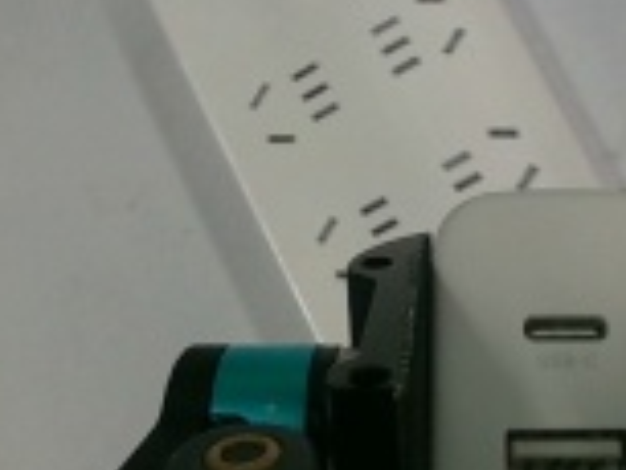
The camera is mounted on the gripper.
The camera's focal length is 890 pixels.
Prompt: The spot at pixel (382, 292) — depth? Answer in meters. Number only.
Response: 0.10

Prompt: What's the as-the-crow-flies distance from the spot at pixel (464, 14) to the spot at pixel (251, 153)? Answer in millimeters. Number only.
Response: 69

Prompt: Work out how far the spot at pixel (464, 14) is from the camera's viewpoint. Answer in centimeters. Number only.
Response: 23

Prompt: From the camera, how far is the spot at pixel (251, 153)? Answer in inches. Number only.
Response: 10

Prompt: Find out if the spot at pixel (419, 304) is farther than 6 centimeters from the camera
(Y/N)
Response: Y.

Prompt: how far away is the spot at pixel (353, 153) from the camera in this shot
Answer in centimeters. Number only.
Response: 24

